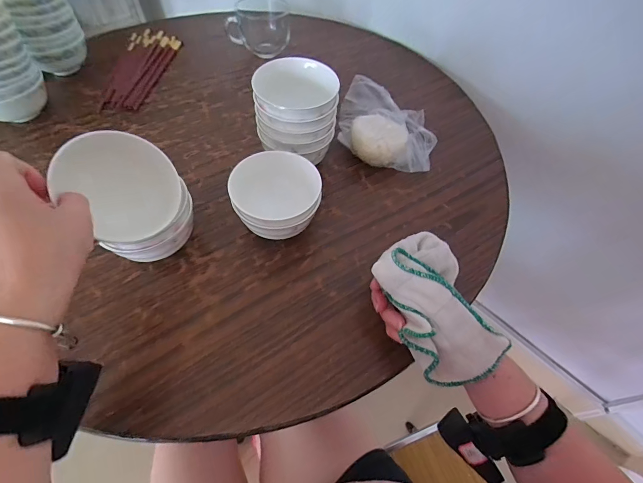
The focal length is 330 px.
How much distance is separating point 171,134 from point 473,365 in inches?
20.48

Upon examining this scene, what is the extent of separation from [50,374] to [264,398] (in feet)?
0.57

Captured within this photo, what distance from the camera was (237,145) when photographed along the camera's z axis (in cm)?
52.1

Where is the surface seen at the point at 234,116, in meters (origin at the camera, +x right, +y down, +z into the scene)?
(-0.148, -0.213, 0.559)

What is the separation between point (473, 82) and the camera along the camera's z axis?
73.0 centimetres

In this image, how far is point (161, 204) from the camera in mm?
340

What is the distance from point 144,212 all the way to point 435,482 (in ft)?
2.01

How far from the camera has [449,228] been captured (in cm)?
45.2

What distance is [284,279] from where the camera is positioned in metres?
0.39

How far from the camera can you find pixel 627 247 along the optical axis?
584 mm

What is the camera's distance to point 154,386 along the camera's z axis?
0.32 metres

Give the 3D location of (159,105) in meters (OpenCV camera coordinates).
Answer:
(-0.279, -0.234, 0.562)

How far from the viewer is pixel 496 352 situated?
0.30m

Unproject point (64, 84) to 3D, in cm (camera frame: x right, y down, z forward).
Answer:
(-47.0, -28.6, 59.9)

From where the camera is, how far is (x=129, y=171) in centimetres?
32.3

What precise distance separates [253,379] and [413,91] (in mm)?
580

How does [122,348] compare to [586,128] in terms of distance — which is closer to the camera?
[122,348]

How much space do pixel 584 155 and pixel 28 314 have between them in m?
0.73

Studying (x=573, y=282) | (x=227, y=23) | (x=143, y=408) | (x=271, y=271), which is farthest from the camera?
(x=573, y=282)

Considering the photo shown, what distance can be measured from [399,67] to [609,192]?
427 millimetres

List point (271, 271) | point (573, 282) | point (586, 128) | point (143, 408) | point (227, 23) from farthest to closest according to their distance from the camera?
point (573, 282), point (227, 23), point (586, 128), point (271, 271), point (143, 408)

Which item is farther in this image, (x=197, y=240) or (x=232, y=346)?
(x=197, y=240)

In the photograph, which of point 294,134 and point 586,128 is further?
point 586,128
